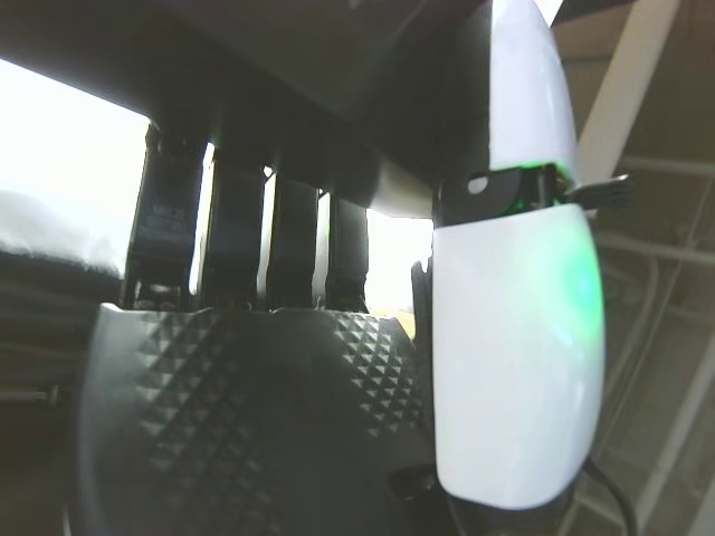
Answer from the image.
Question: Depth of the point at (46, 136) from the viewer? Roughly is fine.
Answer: Looks like 0.3 meters.

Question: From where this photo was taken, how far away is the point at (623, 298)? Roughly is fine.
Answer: Somewhere near 2.2 meters.

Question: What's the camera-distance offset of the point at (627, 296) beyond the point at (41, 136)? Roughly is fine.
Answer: The point at (627, 296) is 1.9 meters farther back.

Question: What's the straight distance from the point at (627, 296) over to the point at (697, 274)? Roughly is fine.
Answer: Straight line: 0.4 meters.

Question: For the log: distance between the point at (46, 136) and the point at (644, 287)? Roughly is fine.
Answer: roughly 2.6 meters

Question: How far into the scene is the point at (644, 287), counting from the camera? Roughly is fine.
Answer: 2.1 meters, roughly.

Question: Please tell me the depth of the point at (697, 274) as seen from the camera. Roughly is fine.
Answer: Estimated at 2.0 meters.

